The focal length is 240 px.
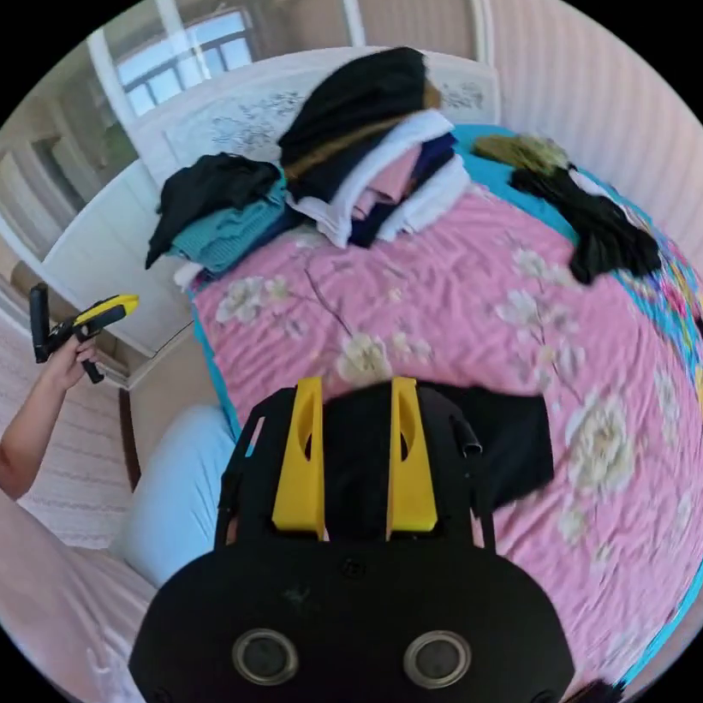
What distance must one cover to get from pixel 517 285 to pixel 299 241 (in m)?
0.472

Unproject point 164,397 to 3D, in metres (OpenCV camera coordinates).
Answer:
(-1.161, 0.255, 1.202)

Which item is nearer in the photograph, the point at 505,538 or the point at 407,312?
the point at 505,538

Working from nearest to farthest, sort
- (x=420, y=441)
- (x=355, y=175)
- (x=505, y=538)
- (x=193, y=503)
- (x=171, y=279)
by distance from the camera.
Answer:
(x=420, y=441), (x=505, y=538), (x=193, y=503), (x=355, y=175), (x=171, y=279)

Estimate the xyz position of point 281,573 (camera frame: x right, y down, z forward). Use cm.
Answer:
(-1.6, 4.8, 3.7)

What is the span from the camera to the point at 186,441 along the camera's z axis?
1.097ft

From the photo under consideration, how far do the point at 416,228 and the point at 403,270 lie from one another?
0.449 ft

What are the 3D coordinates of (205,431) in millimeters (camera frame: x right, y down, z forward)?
(-257, 133, 359)

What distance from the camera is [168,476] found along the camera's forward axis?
0.935ft

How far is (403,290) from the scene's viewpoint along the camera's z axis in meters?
0.406

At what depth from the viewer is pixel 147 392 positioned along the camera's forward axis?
1.244m

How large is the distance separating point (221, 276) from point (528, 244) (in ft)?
2.359

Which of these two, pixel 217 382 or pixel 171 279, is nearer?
pixel 217 382

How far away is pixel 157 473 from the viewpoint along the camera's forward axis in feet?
0.946

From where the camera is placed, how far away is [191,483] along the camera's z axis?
29.1 centimetres

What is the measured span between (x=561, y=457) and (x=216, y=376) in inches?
25.25

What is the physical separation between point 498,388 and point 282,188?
574 mm

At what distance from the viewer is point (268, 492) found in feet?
0.201

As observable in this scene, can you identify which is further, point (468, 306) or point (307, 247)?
point (307, 247)

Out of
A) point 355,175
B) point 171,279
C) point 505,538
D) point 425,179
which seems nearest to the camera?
point 505,538

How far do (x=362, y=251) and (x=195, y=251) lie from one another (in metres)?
0.365

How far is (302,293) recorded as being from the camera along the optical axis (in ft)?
1.437

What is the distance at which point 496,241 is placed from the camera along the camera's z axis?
445 millimetres
